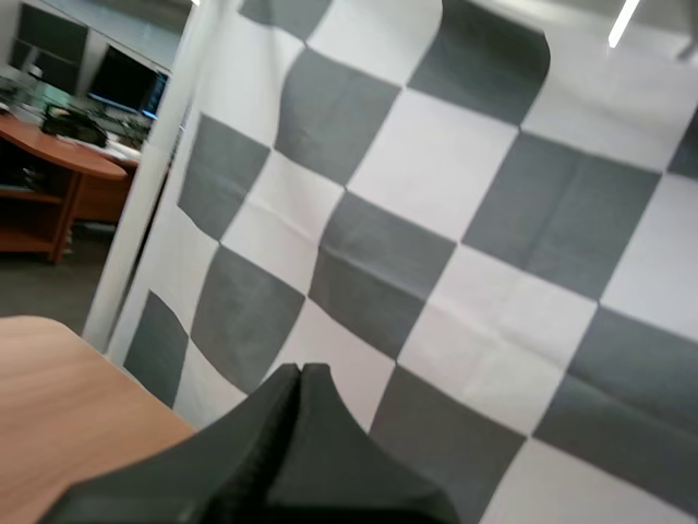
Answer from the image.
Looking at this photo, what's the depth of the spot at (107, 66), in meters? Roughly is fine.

roughly 2.67 meters

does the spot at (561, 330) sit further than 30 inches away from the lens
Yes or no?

no

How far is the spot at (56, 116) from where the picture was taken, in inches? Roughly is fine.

roughly 86 inches

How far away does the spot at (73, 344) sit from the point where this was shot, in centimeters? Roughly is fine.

roughly 55 centimeters

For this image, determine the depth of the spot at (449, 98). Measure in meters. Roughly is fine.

roughly 0.41 meters

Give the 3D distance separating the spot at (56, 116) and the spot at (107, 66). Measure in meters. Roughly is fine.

roughly 0.69 meters

